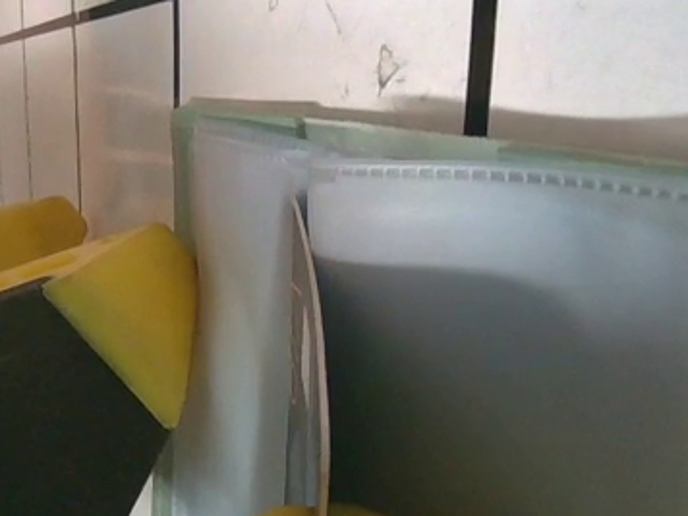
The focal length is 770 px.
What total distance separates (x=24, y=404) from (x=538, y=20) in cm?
9.4

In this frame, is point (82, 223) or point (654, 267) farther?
point (82, 223)

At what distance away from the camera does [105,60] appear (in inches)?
8.56

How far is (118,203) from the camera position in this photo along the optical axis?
0.218 metres

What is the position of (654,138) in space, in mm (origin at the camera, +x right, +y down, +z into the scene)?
(27, -10, 68)

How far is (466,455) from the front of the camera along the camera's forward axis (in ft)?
0.309

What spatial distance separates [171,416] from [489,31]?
8.7 centimetres

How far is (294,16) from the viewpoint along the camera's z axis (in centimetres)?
12.1

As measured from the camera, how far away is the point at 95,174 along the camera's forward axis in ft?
0.779

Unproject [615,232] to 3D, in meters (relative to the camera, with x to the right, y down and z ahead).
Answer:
(0.025, -0.002, 0.073)

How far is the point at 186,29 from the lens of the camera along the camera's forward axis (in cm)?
16.1

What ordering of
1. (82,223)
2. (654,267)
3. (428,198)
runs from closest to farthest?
(654,267)
(428,198)
(82,223)

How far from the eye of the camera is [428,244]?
9.6 cm

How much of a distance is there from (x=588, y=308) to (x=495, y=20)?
0.106ft

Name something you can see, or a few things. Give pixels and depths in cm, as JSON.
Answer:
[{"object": "card holder", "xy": [534, 375], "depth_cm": 8.4}]

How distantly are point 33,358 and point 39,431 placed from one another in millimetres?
12

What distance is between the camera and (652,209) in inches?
2.71

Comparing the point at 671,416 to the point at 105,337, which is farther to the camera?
the point at 105,337
